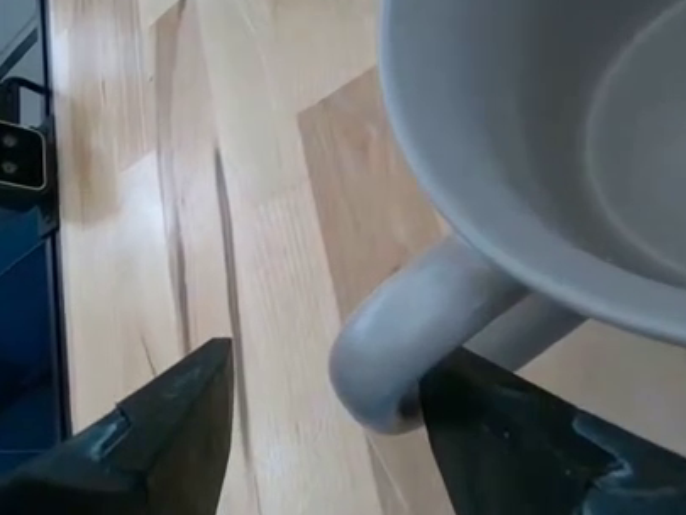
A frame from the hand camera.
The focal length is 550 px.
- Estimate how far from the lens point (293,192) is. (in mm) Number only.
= 224
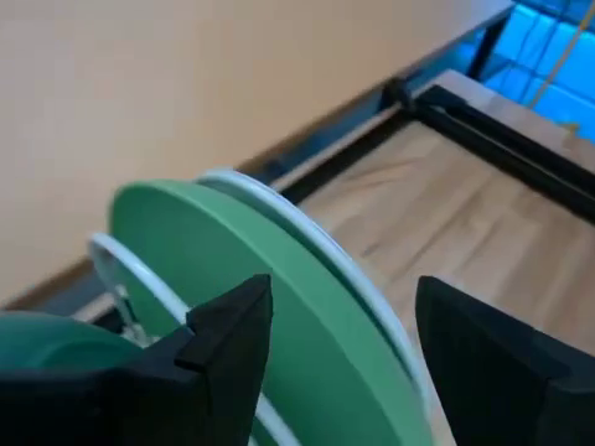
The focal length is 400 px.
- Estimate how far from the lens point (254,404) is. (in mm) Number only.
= 88
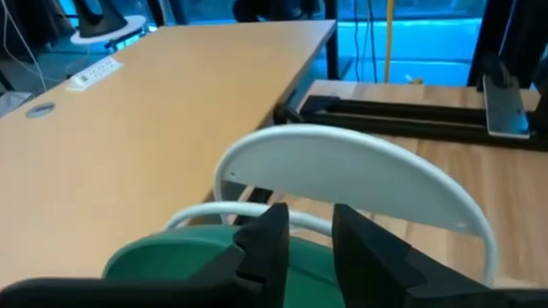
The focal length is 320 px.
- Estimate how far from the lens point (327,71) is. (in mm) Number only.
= 2109
